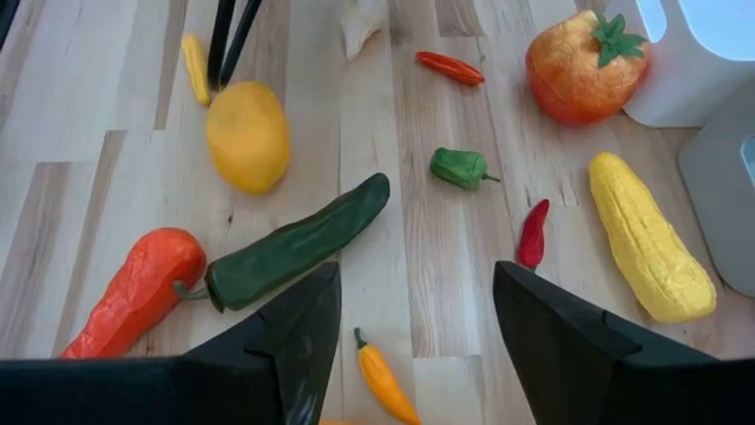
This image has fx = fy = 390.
- If you cropped rows off the bottom of the photo one at a time, which of the red chili at <444, 64> or the small green pepper at <457, 165> would disappear first?
- The small green pepper
- A caption banner slides in from one edge of the photo. From which edge, bottom or top, must it come to cover the red chili at <444, 64> before the small green pepper at <457, 165>?
- Top
